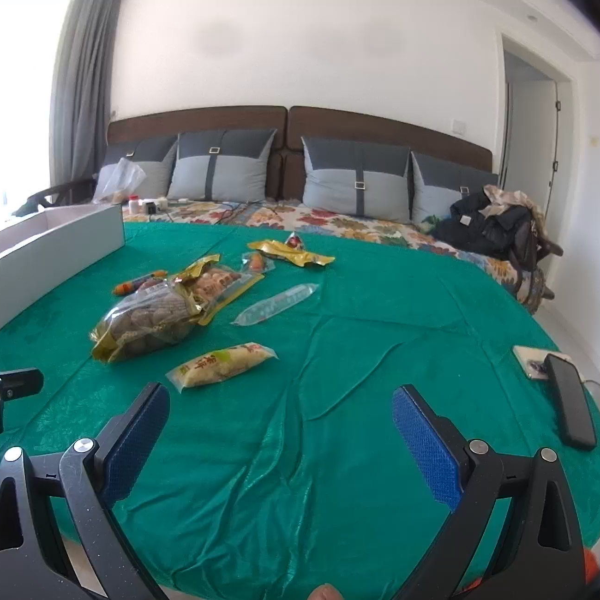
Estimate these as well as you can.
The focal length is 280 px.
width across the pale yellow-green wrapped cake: 2.9 cm
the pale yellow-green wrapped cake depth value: 25.5 cm
